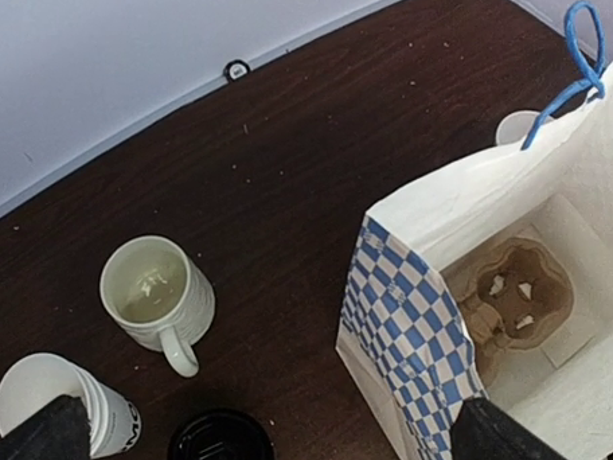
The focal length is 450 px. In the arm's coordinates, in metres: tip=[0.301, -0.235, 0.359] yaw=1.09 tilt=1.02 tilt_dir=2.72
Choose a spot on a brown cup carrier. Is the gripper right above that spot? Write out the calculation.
Brown cup carrier: at (519, 296)
Spot straight below the gripper: (308, 456)
Offset right in the picture ≈ 0.238 m
Offset up in the picture ≈ 0.145 m
Picture right, in the arm's axes = (cos(yaw), sin(yaw)) = (cos(1.09), sin(1.09)) = (0.462, 0.887)
Picture up, in the arm's axes = (-sin(yaw), cos(yaw)) = (-0.887, 0.462)
Move = offset right · picture right + offset up · picture up = 0.238 · (0.462, 0.887) + 0.145 · (-0.887, 0.462) = (-0.019, 0.278) m
New position = tip + move = (0.301, -0.235) + (-0.019, 0.278) = (0.282, 0.043) m
Length of the move = √((-0.019)² + 0.278²) = 0.279 m
Lined up (within 0.02 m)? 0.279 ≥ 0.02, so no
